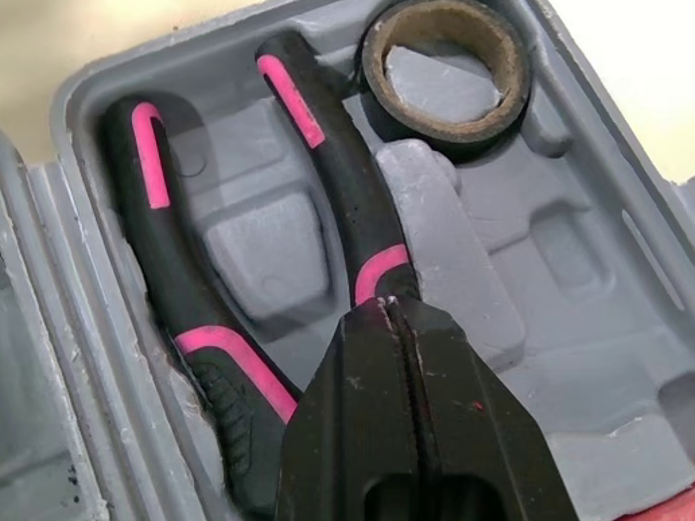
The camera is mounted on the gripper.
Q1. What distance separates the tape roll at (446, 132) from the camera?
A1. 5in

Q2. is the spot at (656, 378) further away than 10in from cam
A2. no

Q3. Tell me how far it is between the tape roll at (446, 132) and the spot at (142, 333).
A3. 3in

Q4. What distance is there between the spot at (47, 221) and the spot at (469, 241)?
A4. 3in

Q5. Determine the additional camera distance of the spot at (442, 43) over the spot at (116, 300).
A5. 1in

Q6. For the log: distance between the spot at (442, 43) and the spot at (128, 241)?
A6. 3in

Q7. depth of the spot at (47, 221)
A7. 4in

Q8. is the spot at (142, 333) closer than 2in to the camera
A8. no

